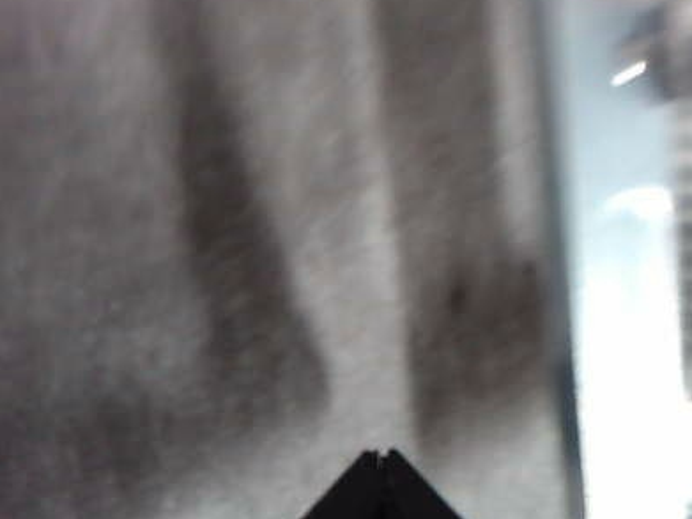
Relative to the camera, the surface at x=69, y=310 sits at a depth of 0.11 m.
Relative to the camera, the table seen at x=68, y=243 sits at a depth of 0.11 m.
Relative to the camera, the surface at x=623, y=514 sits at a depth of 0.13 m.
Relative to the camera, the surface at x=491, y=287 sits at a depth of 0.17 m.
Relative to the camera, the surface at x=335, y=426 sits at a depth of 0.15 m.
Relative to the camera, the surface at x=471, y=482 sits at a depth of 0.18 m.
